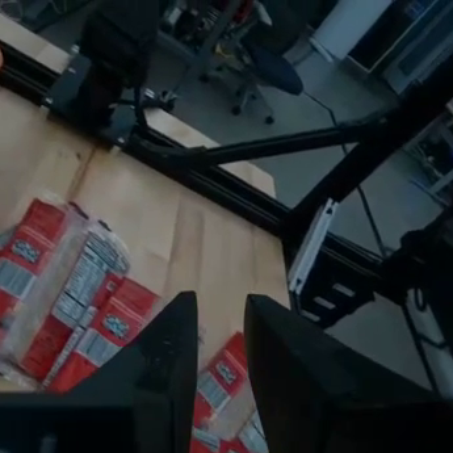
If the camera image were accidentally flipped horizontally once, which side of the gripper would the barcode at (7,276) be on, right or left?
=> right
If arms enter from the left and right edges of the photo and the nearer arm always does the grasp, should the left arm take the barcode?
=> yes
